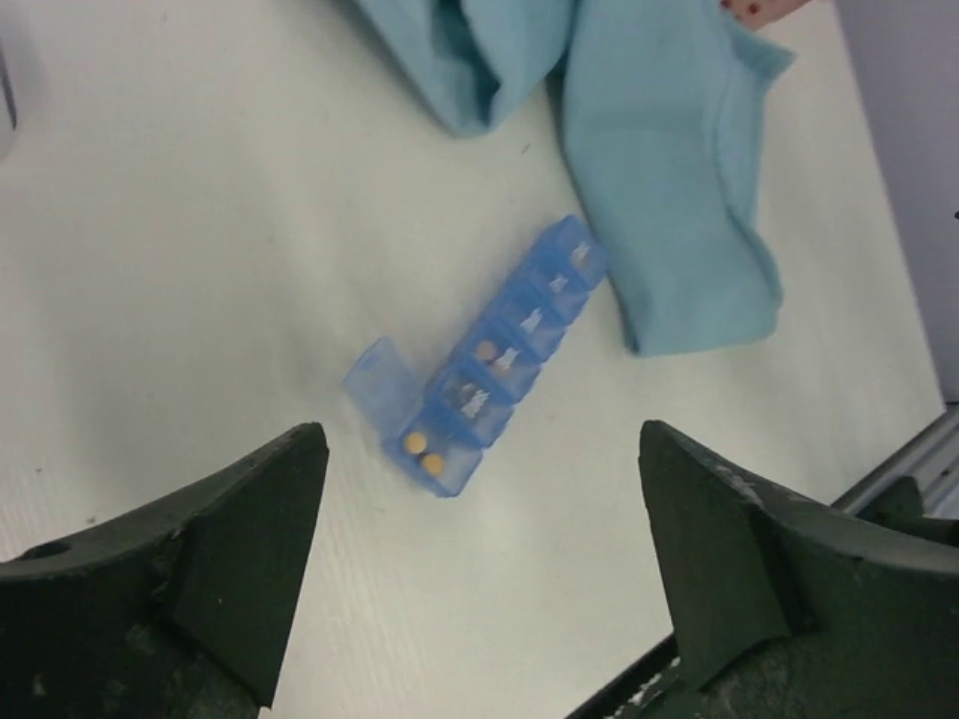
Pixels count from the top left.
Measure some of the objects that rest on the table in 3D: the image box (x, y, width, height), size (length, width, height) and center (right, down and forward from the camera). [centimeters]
blue plastic pill organizer: [343, 216, 265, 281], [16.6, 7.4, 3.3], [0.6, -1.8, 29.1] cm

